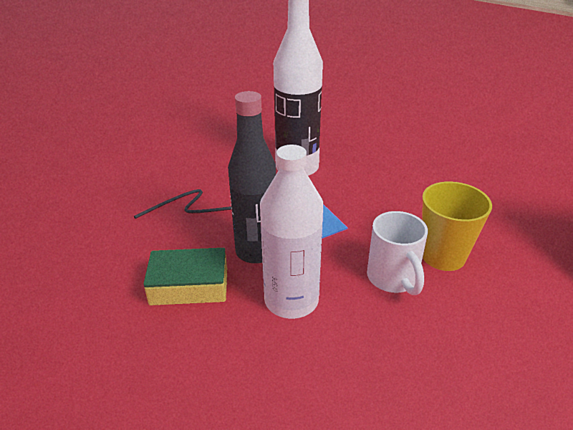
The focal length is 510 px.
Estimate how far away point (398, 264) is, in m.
0.622
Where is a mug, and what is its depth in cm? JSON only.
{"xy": [397, 257], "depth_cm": 61.6}
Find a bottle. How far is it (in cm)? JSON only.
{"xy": [291, 237], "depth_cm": 54.0}
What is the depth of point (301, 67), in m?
0.751
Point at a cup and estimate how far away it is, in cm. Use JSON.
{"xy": [450, 232], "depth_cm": 63.2}
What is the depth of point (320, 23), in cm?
152.7
